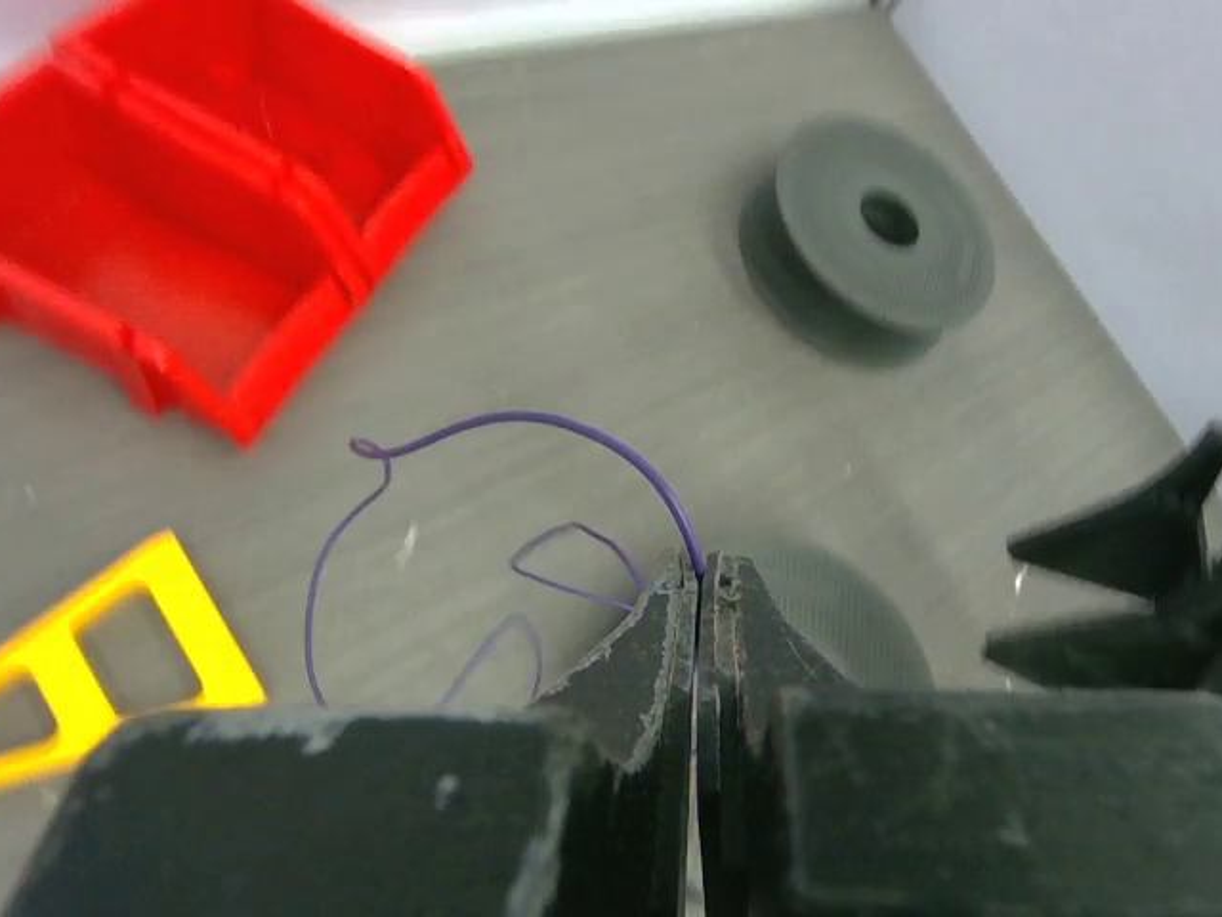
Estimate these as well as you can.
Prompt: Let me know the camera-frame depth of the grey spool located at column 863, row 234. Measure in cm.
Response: 61.9 cm

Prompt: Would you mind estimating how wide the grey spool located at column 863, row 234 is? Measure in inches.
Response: 7.3 in

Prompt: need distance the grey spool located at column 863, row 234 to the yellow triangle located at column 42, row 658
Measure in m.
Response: 0.546 m

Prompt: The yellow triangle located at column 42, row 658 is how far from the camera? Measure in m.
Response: 0.364 m

